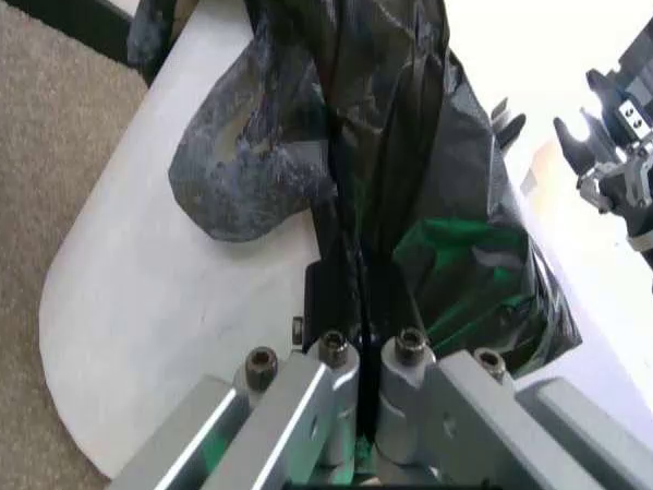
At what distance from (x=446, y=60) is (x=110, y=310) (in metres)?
0.201

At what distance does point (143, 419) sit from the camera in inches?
7.87

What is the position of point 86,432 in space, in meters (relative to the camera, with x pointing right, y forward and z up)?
(-0.154, 0.219, -0.091)

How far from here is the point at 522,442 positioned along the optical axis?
6.2 centimetres

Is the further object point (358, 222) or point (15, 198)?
point (15, 198)

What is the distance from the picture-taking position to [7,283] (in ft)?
0.791

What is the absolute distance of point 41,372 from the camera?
23.6cm

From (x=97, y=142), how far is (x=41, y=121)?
5.4 centimetres

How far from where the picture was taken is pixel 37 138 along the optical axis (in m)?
0.314

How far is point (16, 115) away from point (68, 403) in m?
0.216

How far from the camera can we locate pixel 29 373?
229mm

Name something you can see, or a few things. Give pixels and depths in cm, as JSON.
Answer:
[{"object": "crinkled bag", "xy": [428, 172], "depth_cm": 12.1}]

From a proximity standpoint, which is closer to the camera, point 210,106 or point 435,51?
point 435,51

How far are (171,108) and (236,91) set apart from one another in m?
0.075

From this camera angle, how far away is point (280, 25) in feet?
0.430

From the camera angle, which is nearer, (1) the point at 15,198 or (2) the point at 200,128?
(2) the point at 200,128

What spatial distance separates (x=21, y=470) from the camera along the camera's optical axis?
205 mm

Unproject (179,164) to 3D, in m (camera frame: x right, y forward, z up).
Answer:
(-0.060, 0.142, 0.024)
